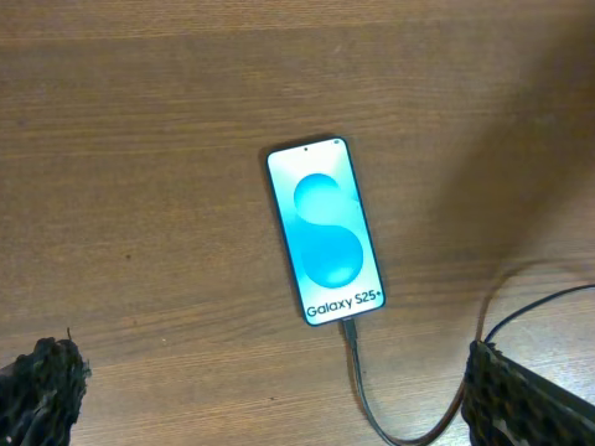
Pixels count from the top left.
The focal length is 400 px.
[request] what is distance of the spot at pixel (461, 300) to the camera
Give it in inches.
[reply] I'd estimate 15.2 inches.
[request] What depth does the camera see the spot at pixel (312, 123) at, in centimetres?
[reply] Depth: 37.2 centimetres.
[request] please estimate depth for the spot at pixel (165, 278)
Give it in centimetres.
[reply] It's 34.4 centimetres away.
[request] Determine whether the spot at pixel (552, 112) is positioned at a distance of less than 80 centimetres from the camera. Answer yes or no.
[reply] Yes
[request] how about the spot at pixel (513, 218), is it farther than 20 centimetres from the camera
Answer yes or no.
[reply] Yes
